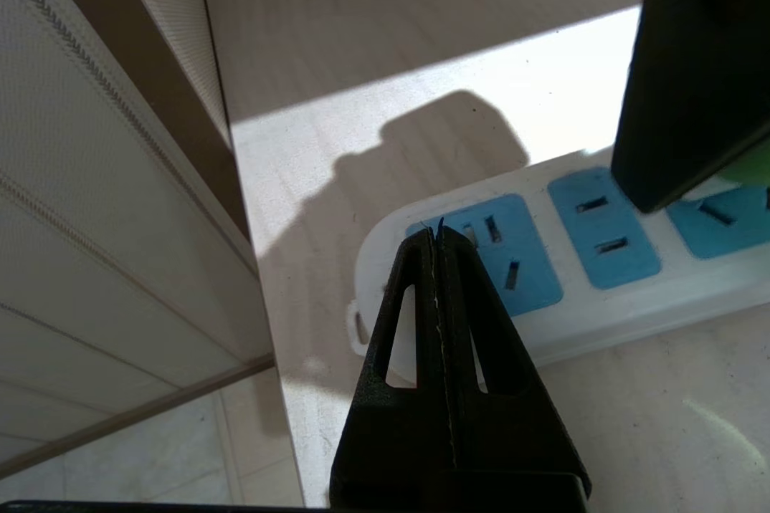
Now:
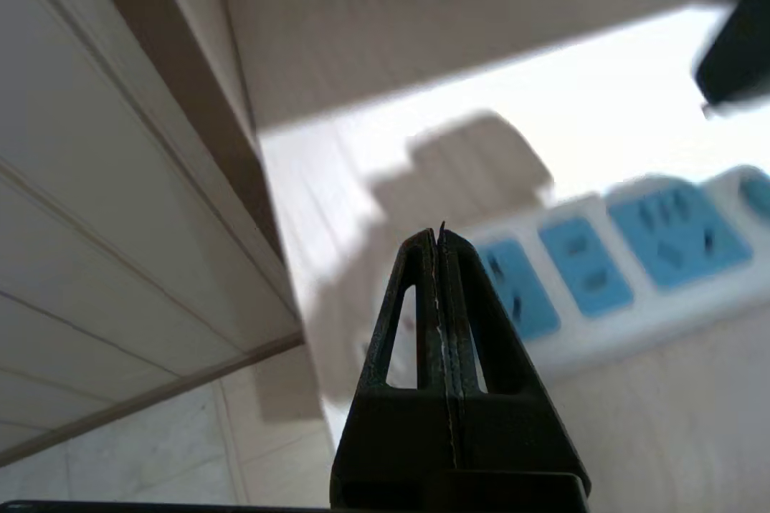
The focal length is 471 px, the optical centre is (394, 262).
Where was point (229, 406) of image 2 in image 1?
[229, 418]
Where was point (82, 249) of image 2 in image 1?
[74, 259]
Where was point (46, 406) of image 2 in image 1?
[43, 418]
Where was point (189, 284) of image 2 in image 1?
[186, 294]
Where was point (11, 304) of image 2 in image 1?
[2, 315]
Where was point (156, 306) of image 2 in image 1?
[153, 316]
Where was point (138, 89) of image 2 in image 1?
[126, 93]
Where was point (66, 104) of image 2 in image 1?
[52, 110]
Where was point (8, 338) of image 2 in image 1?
[1, 350]
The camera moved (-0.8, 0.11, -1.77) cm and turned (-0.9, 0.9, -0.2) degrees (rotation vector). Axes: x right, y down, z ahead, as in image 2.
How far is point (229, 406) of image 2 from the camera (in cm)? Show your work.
Match in image 1: (229, 418)
Lens distortion: small
Corrected for the turn = (229, 418) rotated by (0.9, -0.9, 0.2) degrees = (221, 410)
Disparity in x = 221 − 229 = -8 px, too small to triangulate
Depth by eye ≈ 88.7 cm
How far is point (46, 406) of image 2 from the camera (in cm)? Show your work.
Match in image 1: (43, 418)
Lens distortion: small
Corrected for the turn = (43, 418) rotated by (0.9, -0.9, 0.2) degrees = (33, 410)
Disparity in x = 33 − 46 = -13 px
Pixels from centre = 33 − 394 = -361 px
Depth = (focal length × move right − pixels from centre × move ahead) ÷ disparity = (471 × (-0.8) − (-361) × (-1.77)) ÷ (-13) = (-376.8 − 638.97) ÷ (-13) = -1015.77 ÷ (-13) = 78.1 cm
